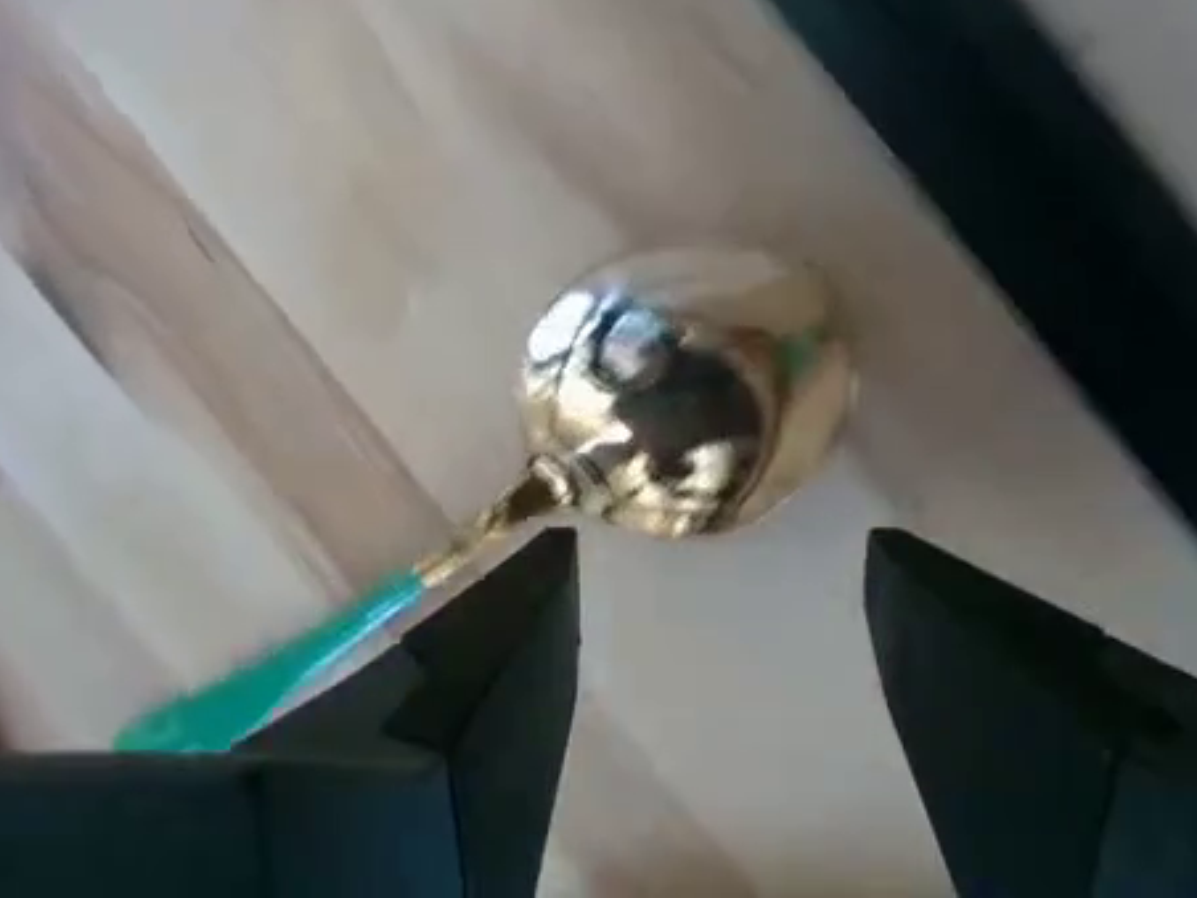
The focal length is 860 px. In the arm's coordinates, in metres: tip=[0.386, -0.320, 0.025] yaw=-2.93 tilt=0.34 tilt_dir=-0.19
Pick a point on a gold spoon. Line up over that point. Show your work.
Gold spoon: at (687, 377)
Where the gripper would land: (766, 505)
Gap right in the image: about -0.006 m
Gap up in the image: about 0.024 m
Image right, in the arm's axes = (cos(yaw), sin(yaw)) = (cos(-2.93), sin(-2.93)) = (-0.978, -0.210)
Image up, in the arm's axes = (-sin(yaw), cos(yaw)) = (0.210, -0.978)
Move = gap right * image right + gap up * image up = -0.006 * (-0.978, -0.210) + 0.024 * (0.210, -0.978) = (0.011, -0.022) m
New position = tip + move = (0.386, -0.320) + (0.011, -0.022) = (0.397, -0.342) m
Length of the move = sqrt(0.011^2 + (-0.022)^2) = 0.025 m
Already lined up (within 0.02 m)? 0.025 >= 0.02, so no
